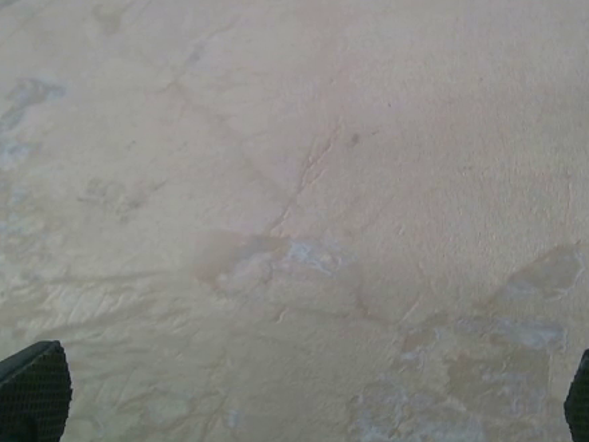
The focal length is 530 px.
Out of the spot at <63, 190> and the spot at <75, 373>, the one further from the camera is the spot at <63, 190>.
The distance from the camera to the spot at <404, 184> is 0.195 meters.
Comparing the spot at <4, 334> with the spot at <340, 43>, the object at greater depth is the spot at <340, 43>.
In this image, the depth of the spot at <117, 269> is roughly 0.192 meters.
The range from the camera to the spot at <489, 95> is 0.215 meters.
